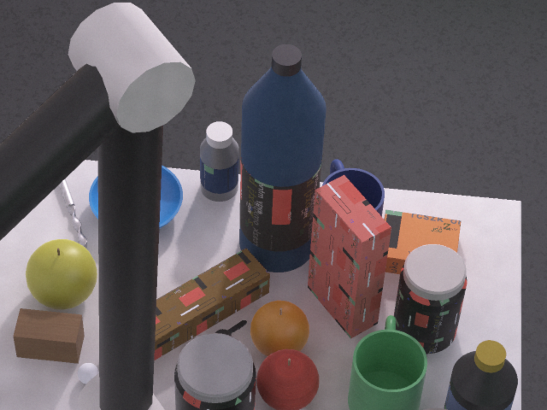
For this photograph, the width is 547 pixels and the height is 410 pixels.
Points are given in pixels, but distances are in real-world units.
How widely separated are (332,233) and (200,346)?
0.19m

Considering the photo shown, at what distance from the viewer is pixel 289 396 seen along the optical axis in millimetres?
1637

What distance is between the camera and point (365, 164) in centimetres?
269.6

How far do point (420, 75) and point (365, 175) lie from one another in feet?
3.54

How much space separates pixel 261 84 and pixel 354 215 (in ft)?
0.54

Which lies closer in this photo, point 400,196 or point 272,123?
point 272,123

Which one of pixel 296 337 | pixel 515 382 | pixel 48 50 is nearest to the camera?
pixel 515 382

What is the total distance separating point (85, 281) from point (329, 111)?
112.8cm

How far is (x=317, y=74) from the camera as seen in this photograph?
9.269 ft

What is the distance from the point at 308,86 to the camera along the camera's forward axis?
1606 mm

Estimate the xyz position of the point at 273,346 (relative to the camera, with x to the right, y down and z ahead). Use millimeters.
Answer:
(0, 152, 1681)

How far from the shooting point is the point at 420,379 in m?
1.61

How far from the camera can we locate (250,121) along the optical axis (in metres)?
1.62

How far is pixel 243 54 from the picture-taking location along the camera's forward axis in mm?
2852

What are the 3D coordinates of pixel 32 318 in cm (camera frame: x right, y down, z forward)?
(-26.0, 12.2, 169.5)

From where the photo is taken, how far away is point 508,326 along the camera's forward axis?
1.75 m

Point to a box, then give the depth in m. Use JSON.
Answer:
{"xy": [208, 300], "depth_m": 1.720}

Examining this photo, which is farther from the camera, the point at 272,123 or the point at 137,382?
the point at 272,123
